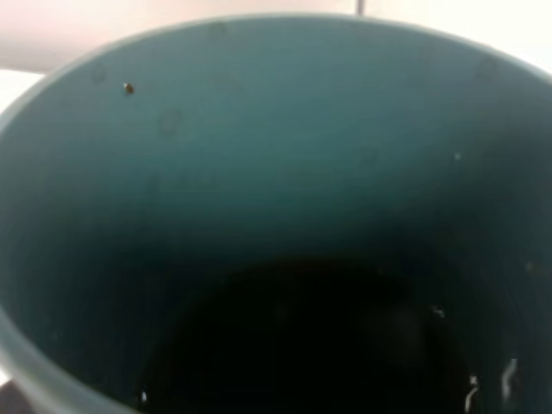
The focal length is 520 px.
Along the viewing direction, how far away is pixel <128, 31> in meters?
Measured from the camera, pixel <128, 31> is 0.409 m away.
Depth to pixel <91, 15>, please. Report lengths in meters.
The estimated depth of pixel <91, 15> from the camera is 0.407 m.
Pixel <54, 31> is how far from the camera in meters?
The depth at pixel <54, 31> is 0.427 m.
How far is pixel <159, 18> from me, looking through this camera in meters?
The distance between the camera and pixel <159, 18> comes out to 0.395 m.
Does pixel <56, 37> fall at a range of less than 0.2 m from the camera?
no
